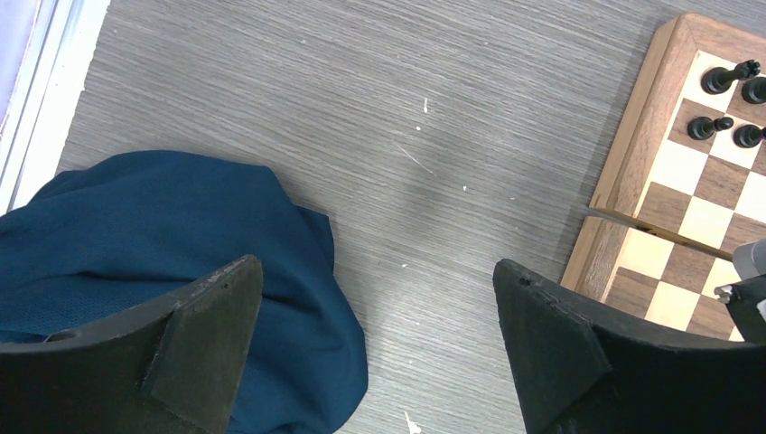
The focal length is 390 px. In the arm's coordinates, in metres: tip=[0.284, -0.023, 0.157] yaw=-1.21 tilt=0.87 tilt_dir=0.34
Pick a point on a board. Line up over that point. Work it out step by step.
Board: pixel (632, 154)
Spot straight below the gripper: (374, 242)
Gap right in the image ≈ 0.175 m
Gap up in the image ≈ 0.061 m
Image right, in the arm's axes = (cos(yaw), sin(yaw)) = (cos(-1.21), sin(-1.21)) = (0.353, -0.936)
Image up, in the arm's axes = (-sin(yaw), cos(yaw)) = (0.936, 0.353)
Move = gap right · image right + gap up · image up = 0.175 · (0.353, -0.936) + 0.061 · (0.936, 0.353) = (0.119, -0.142) m
Goal = tip + move = (0.284, -0.023) + (0.119, -0.142) = (0.403, -0.165) m
Distance to move = √(0.119² + (-0.142)²) = 0.185 m
Already lined up (within 0.02 m)? 0.185 ≥ 0.02, so no
